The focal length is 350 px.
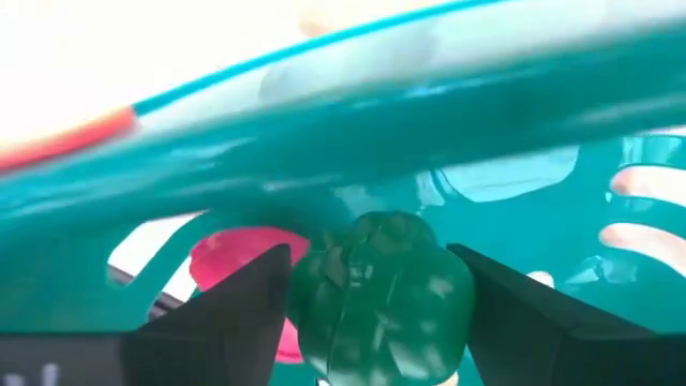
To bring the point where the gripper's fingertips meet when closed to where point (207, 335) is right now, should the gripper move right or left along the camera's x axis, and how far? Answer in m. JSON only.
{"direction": "left", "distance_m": 0.032}

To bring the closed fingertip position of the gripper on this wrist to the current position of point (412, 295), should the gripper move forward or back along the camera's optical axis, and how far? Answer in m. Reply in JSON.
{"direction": "back", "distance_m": 0.032}

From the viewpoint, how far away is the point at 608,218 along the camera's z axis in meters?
0.147

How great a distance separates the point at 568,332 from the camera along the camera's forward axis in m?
0.058

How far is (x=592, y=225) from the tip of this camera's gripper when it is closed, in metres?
0.107

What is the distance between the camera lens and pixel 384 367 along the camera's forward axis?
0.245ft

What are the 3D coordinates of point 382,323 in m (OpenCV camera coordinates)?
(0.009, 0.028, 0.076)

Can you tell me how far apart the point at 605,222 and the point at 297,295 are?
0.140 metres

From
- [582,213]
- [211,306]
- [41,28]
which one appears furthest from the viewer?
[582,213]

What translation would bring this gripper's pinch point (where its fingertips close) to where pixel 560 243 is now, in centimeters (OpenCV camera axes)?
(8.9, 0.4, 4.6)

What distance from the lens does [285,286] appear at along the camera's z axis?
0.094 metres

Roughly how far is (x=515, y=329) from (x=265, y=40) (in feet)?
0.374

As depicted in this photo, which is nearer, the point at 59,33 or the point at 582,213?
the point at 59,33

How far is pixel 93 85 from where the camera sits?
132 mm

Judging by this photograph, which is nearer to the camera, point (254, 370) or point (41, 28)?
point (254, 370)

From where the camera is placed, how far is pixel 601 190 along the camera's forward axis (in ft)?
0.462

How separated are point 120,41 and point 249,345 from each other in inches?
4.64

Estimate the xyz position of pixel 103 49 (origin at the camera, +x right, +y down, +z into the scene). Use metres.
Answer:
(-0.086, -0.053, 0.125)

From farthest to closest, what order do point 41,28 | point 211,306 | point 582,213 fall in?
point 582,213 → point 41,28 → point 211,306

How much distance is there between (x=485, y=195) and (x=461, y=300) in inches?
2.95

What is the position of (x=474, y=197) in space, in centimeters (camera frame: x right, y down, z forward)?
(5.6, 0.1, 14.4)

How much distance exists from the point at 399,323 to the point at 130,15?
0.131m

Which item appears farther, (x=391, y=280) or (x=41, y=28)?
(x=41, y=28)

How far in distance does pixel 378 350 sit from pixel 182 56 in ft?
0.385

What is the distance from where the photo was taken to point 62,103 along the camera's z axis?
137 millimetres

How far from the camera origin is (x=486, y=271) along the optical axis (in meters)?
0.084

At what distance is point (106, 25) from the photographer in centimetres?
12.1
